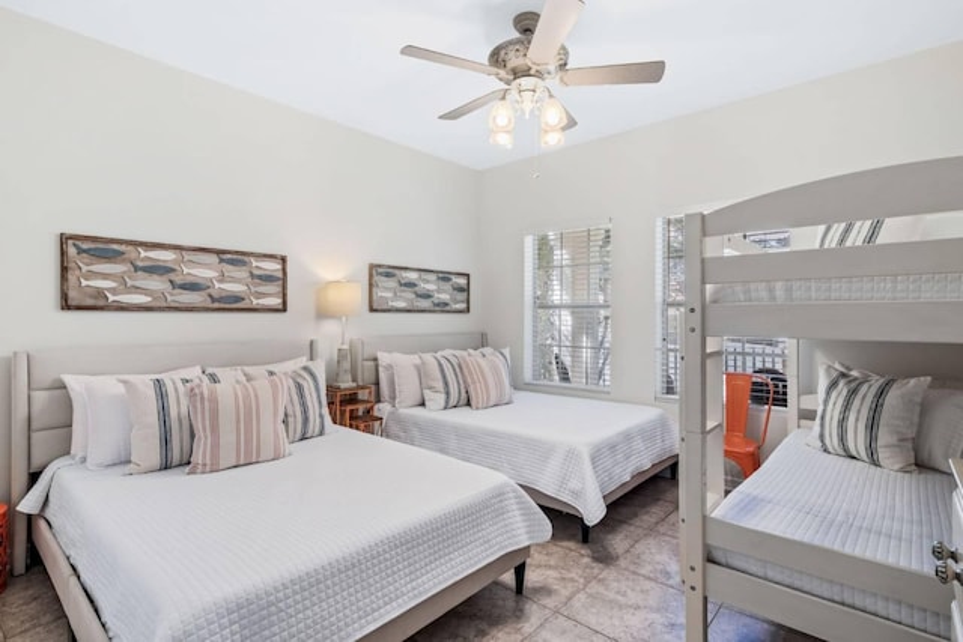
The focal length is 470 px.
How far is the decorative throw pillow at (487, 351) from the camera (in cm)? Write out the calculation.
Endpoints: (467, 349), (510, 370)
Real span ≈ 40.1 cm
Span in pixels = sqrt((510 - 467)^2 + (370 - 349)^2) = 48 px
Depth = focal length * real span / span in pixels = 470 * 40.1 / 48 = 392.6 cm
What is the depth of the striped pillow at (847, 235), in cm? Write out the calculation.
Endpoints: (820, 236), (881, 231)
Real span ≈ 29.5 cm
Span in pixels = sqrt((881 - 820)^2 + (236 - 231)^2) = 61 px
Depth = focal length * real span / span in pixels = 470 * 29.5 / 61 = 227.3 cm
